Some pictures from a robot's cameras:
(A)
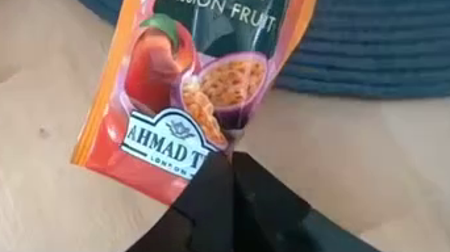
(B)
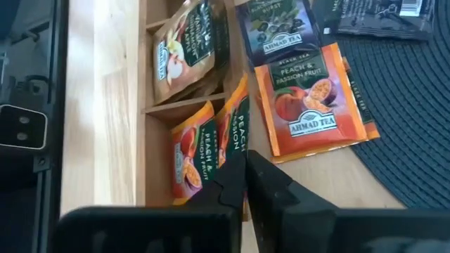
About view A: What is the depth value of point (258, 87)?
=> Point (258, 87) lies at roughly 10.7 centimeters from the camera.
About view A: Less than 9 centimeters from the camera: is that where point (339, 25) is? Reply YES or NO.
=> NO.
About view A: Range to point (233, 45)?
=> Relative to the camera, point (233, 45) sits at a depth of 10.8 centimeters.
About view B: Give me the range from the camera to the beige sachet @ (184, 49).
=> The beige sachet @ (184, 49) sits 16.2 centimeters from the camera.
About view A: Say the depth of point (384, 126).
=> Point (384, 126) has a depth from the camera of 14.9 centimeters.
